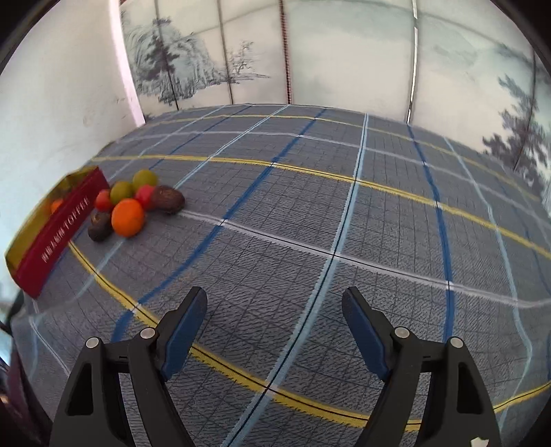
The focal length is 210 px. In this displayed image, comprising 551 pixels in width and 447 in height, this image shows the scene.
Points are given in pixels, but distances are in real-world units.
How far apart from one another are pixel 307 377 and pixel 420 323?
8.6 cm

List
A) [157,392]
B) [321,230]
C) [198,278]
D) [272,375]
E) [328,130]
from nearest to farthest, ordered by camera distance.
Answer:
[157,392] → [272,375] → [198,278] → [321,230] → [328,130]

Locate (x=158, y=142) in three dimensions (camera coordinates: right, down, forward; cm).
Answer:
(-26.0, -20.6, 39.8)

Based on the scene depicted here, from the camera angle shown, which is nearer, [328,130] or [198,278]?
[198,278]

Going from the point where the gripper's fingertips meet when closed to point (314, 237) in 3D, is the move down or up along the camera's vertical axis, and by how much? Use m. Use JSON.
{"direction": "up", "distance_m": 0.033}

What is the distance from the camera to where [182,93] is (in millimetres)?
1135

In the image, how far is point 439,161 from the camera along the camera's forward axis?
0.26m

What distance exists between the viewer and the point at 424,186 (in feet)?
0.70

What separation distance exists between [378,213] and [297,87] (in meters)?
0.79

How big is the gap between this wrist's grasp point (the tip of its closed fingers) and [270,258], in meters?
0.04

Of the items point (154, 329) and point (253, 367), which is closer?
point (154, 329)

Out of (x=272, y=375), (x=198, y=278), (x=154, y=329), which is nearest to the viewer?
(x=154, y=329)

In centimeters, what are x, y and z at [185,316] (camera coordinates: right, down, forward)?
(-4.0, 3.7, 8.5)

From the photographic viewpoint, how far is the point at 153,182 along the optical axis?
0.753ft

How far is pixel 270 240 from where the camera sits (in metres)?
0.17

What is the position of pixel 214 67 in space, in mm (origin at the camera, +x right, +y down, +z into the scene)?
(-352, -981, 932)

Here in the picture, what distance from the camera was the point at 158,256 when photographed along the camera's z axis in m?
0.17

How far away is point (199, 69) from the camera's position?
0.96 meters

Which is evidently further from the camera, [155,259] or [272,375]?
[155,259]

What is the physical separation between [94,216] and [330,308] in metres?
0.27

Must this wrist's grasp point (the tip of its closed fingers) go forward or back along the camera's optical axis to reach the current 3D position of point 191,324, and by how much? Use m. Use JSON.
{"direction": "back", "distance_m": 0.040}

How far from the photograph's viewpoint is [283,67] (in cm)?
68.6

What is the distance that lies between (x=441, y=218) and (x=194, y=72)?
1460 millimetres

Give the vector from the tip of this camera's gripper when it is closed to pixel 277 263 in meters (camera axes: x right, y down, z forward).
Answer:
(0.002, -0.014, 0.029)

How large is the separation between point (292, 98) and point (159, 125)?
0.55m

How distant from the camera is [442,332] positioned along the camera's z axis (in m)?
0.10

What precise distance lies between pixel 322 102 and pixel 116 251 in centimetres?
85.7
